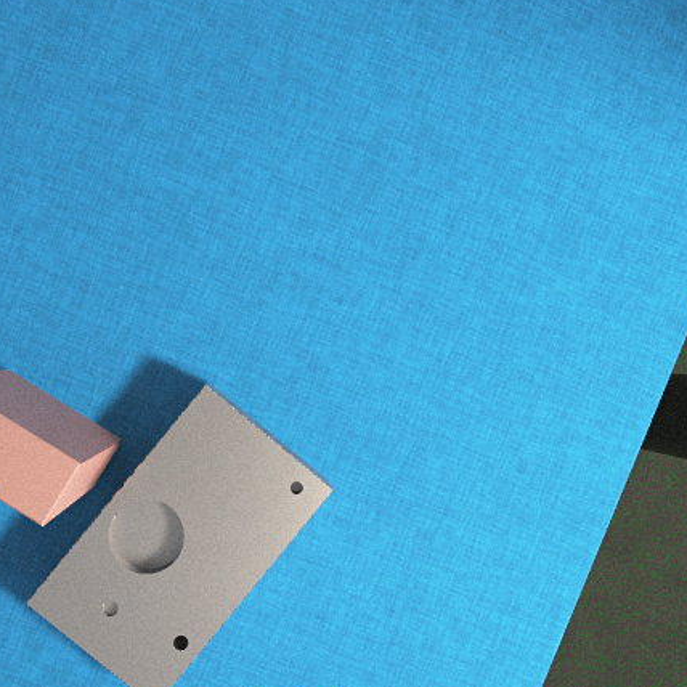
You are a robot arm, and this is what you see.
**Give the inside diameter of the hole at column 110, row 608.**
7 millimeters

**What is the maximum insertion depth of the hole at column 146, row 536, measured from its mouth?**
10 millimeters

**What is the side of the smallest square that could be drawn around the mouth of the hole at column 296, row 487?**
6 millimeters

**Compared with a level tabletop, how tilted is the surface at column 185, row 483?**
0°

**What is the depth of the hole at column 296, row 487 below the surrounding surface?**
7 millimeters

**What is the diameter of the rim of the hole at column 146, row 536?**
34 millimeters

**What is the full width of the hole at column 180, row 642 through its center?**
7 millimeters

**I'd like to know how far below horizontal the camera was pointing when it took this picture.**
84°

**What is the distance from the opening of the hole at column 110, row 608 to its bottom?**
3 millimeters

